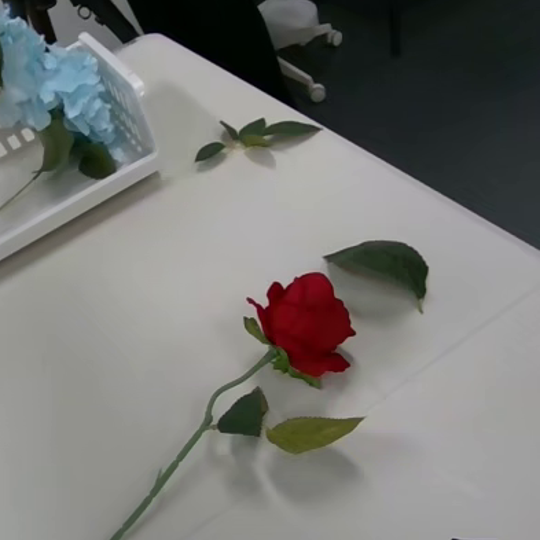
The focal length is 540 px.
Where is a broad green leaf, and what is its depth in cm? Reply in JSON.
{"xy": [293, 434], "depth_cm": 38.4}
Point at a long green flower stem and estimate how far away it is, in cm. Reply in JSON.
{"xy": [162, 477], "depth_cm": 43.9}
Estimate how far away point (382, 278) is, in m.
0.504
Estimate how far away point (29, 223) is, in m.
0.669
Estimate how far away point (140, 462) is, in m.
0.457
